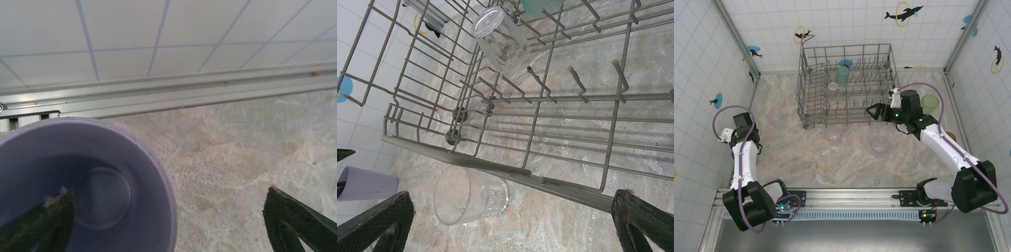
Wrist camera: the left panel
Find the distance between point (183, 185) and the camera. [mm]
222 millimetres.

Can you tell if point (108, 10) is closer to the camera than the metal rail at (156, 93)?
Yep.

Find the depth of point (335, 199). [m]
0.25 metres.

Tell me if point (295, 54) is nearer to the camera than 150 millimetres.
Nope.

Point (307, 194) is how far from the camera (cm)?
25 centimetres.

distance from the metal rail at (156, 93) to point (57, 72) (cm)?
11 centimetres.

